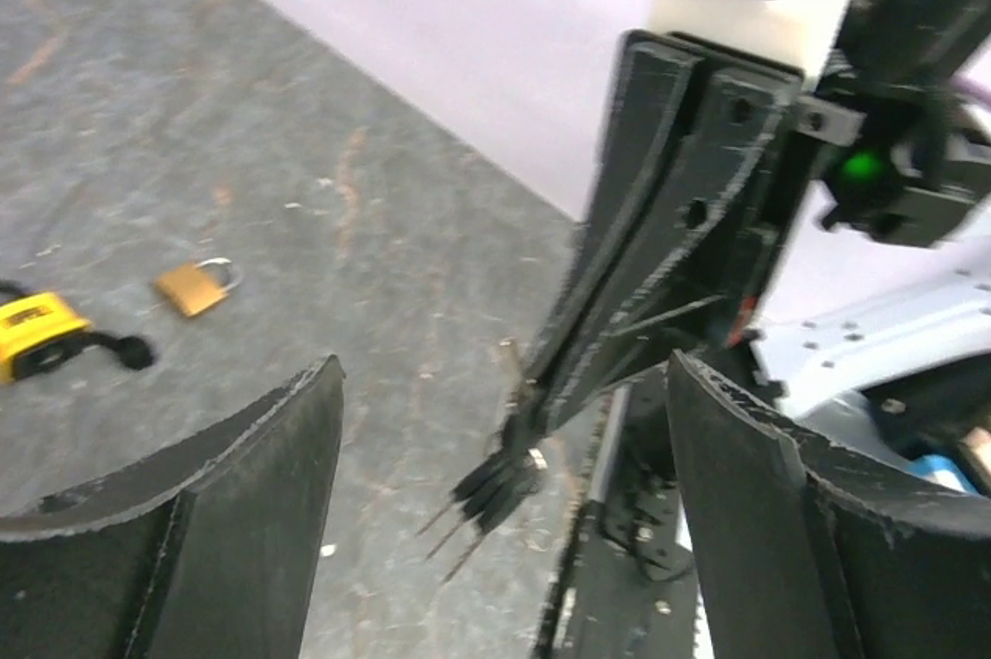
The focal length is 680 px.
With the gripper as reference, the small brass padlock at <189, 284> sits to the left.
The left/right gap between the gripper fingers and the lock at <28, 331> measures 27.2 cm left.
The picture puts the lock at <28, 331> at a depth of 37.8 cm.
